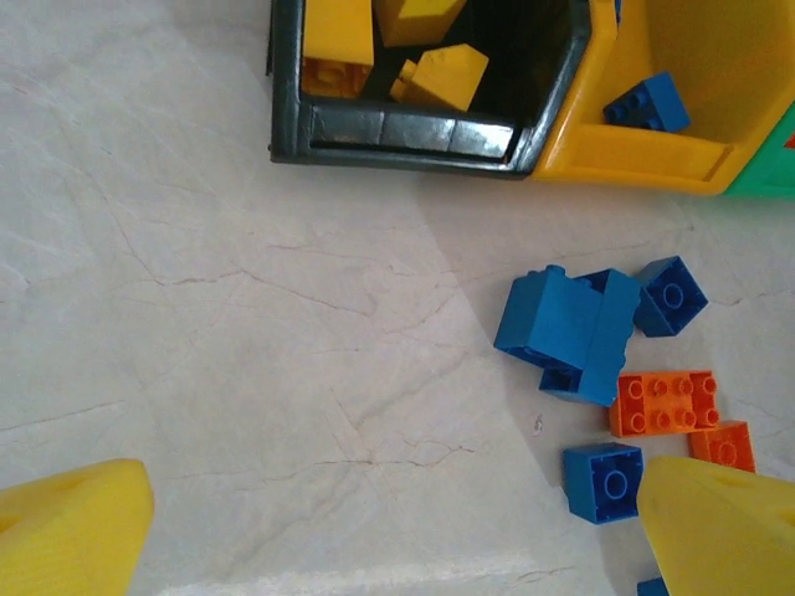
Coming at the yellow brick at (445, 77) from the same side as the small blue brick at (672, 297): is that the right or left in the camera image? right
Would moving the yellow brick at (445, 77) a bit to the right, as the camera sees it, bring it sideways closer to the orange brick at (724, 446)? yes
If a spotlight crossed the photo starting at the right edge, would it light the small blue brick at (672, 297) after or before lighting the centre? before
